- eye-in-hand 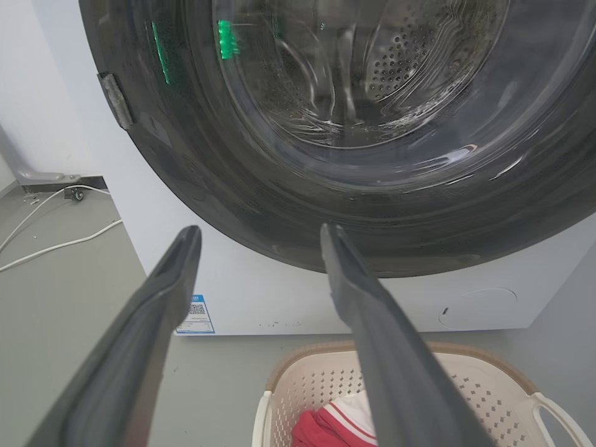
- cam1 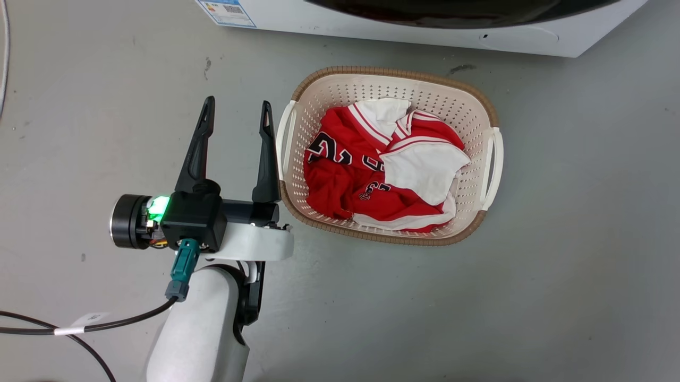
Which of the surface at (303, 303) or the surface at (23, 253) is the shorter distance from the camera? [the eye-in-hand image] The surface at (303, 303)
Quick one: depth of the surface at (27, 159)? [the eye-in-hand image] 93.9 centimetres
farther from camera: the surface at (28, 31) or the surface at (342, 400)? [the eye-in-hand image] The surface at (28, 31)
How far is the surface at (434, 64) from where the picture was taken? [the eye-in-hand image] 32.3 centimetres
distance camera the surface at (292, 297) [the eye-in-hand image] 46.6 centimetres
